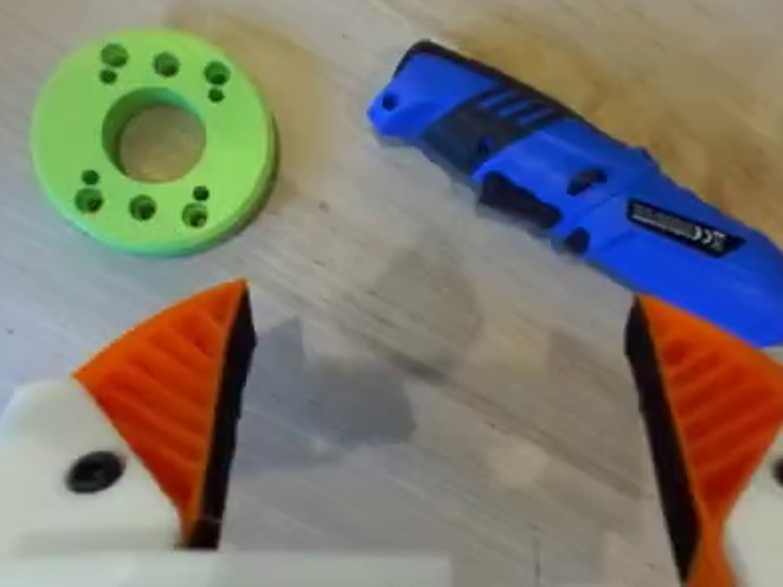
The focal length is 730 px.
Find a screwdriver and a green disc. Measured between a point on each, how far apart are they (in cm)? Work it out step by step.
Screwdriver: pixel (561, 177), depth ≈ 28.8 cm
Green disc: pixel (147, 69), depth ≈ 28.5 cm
Offset across the image ≈ 16.7 cm
Depth offset = 28.8 - 28.5 = 0.3 cm
Distance = √(offset across the image² + depth offset²) = √(16.7² + 0.3²) = 16.7 cm
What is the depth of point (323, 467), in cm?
29.8
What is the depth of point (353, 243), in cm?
31.1
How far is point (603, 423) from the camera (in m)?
0.323
